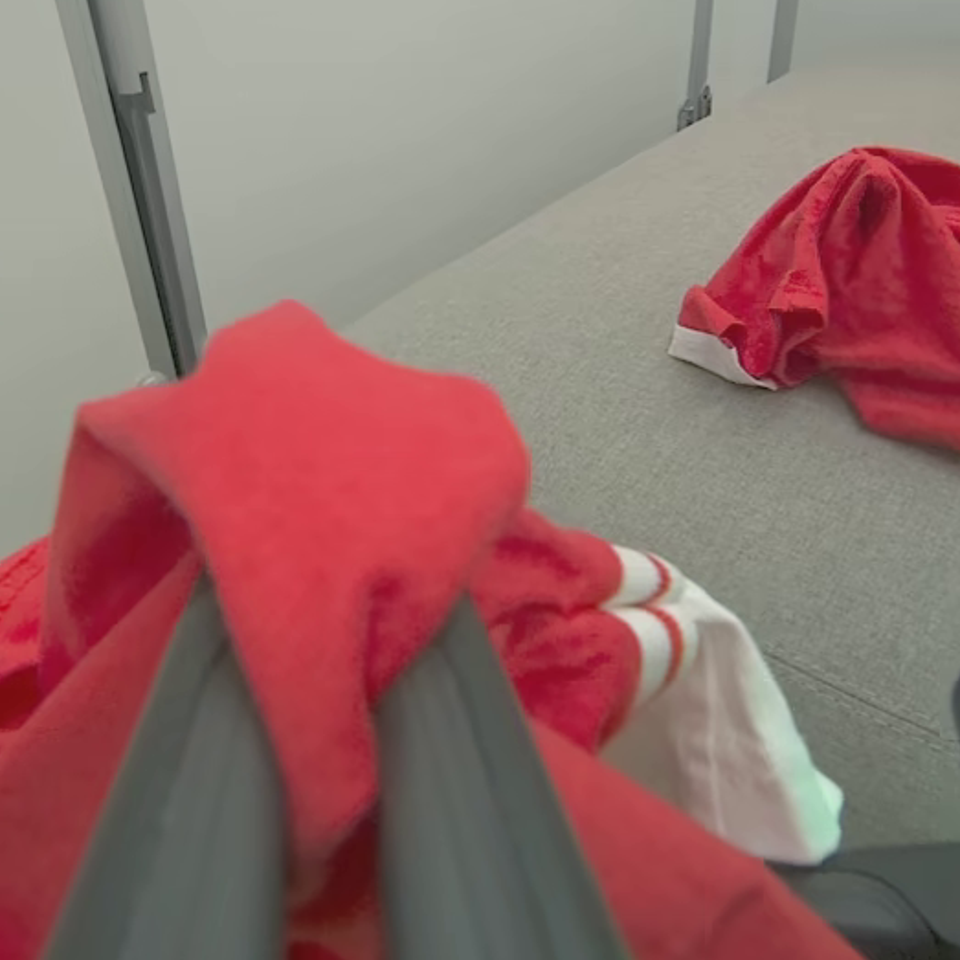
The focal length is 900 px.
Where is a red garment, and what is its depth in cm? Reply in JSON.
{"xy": [904, 279], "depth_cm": 42.9}
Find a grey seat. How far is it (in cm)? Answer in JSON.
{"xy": [887, 551], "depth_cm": 38.6}
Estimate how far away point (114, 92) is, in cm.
72.9
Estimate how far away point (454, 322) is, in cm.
60.7
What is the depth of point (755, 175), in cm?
73.2
